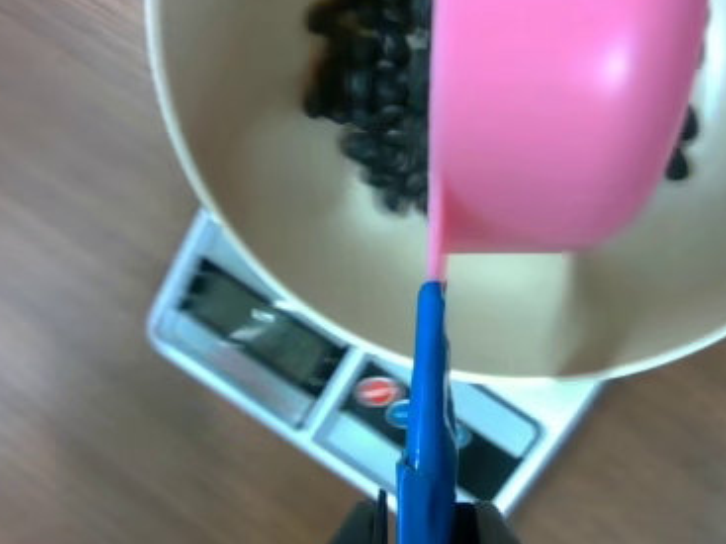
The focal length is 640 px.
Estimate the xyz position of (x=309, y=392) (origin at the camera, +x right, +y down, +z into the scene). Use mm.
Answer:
(-19, 45, 242)

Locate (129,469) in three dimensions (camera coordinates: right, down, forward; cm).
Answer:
(-10.0, 8.6, 28.5)

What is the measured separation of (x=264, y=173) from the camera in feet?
0.577

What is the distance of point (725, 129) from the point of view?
0.175m

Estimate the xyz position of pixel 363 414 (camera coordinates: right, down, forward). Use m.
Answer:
(0.001, 0.053, 0.237)

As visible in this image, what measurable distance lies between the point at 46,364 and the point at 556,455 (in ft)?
0.721

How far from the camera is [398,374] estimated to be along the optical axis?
23.0 cm

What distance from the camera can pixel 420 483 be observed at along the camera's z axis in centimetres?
7.7

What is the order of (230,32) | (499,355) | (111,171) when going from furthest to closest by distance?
(111,171) > (230,32) > (499,355)

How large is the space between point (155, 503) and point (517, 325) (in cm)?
19.5

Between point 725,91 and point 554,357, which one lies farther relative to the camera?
point 725,91

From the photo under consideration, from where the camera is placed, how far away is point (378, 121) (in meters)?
0.187

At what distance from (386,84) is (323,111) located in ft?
0.072

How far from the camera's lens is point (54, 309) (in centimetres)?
28.8

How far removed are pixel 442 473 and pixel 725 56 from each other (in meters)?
0.162

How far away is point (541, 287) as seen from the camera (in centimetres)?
18.4

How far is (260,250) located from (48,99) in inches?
6.99

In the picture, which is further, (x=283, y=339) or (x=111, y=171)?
(x=111, y=171)

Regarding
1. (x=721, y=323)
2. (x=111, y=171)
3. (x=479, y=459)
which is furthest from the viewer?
(x=111, y=171)

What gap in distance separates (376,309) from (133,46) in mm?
175

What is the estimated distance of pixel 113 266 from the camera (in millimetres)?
280

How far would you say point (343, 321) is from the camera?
15.1cm

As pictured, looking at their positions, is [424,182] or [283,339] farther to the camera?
[283,339]
